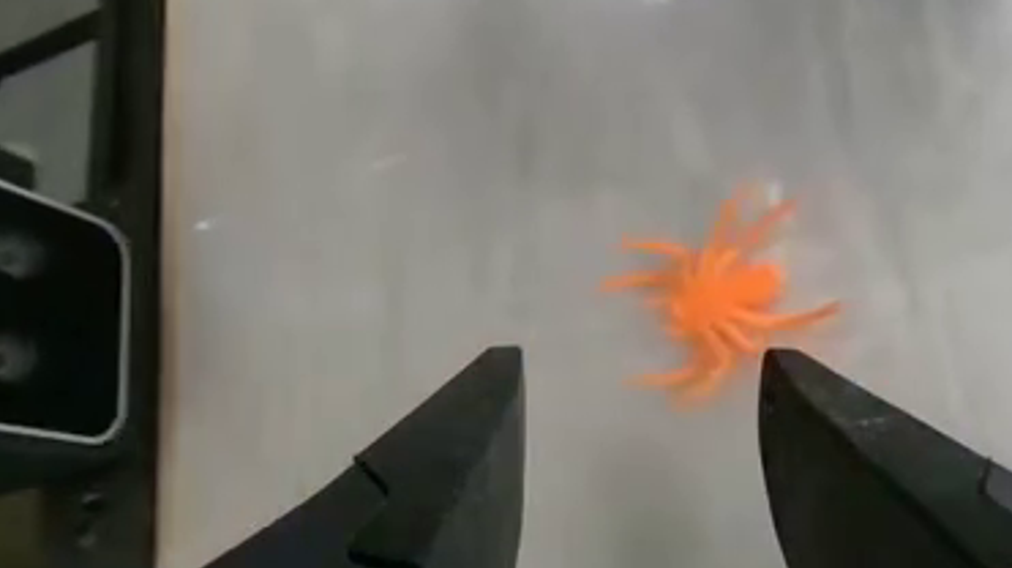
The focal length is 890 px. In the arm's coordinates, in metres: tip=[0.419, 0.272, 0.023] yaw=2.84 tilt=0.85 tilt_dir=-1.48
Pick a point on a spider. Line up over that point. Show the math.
Spider: at (721, 290)
Where the gripper would land: (713, 438)
Gap right in the picture ≈ 0.003 m
Gap up in the picture ≈ 0.022 m
Picture right, in the arm's axes = (cos(yaw), sin(yaw)) = (cos(2.84), sin(2.84)) = (-0.955, 0.297)
Picture up, in the arm's axes = (-sin(yaw), cos(yaw)) = (-0.297, -0.955)
Move = gap right * picture right + gap up * picture up = 0.003 * (-0.955, 0.297) + 0.022 * (-0.297, -0.955) = (-0.009, -0.020) m
New position = tip + move = (0.419, 0.272) + (-0.009, -0.020) = (0.410, 0.252) m
Length of the move = sqrt((-0.009)^2 + (-0.020)^2) = 0.022 m
Lined up before moving (within 0.02 m)? 0.022 >= 0.02, so no
